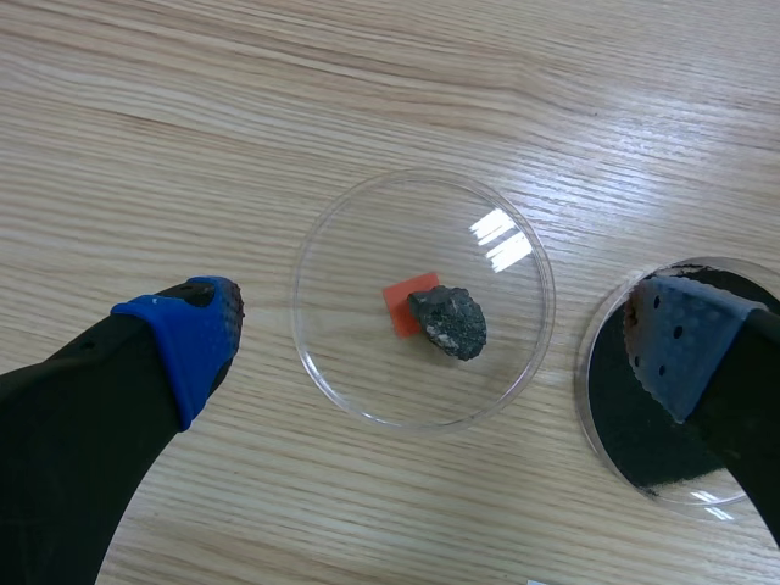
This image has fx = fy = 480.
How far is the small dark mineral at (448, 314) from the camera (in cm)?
16.2
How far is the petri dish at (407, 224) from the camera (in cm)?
18.2
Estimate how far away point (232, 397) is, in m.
0.177
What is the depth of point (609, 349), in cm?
17.6
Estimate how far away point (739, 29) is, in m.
0.191
